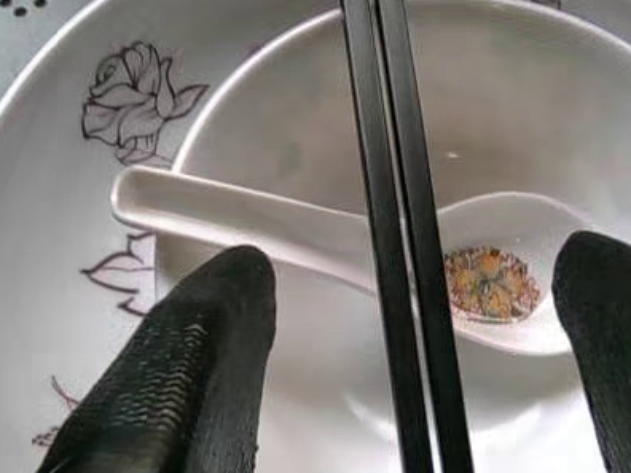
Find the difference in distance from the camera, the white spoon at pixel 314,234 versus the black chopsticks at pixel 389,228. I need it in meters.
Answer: Approximately 0.024 meters
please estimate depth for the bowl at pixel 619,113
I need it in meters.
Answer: Approximately 0.155 meters
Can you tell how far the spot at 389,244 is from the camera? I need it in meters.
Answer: Approximately 0.117 meters
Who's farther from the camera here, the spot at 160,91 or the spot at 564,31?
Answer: The spot at 160,91
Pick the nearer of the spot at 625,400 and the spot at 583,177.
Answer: The spot at 625,400
